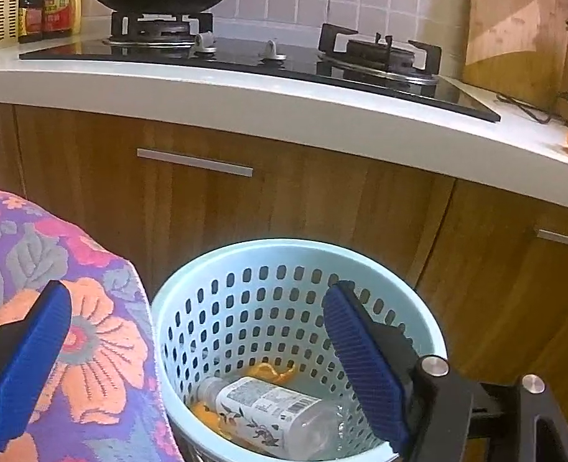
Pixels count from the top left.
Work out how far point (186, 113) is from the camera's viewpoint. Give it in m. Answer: 0.387 meters
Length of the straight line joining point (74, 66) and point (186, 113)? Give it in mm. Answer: 185 millimeters
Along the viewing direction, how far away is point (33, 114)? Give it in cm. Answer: 42.9 centimeters
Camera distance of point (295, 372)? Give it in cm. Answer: 50.6 centimeters
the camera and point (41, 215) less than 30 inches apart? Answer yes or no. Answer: Yes
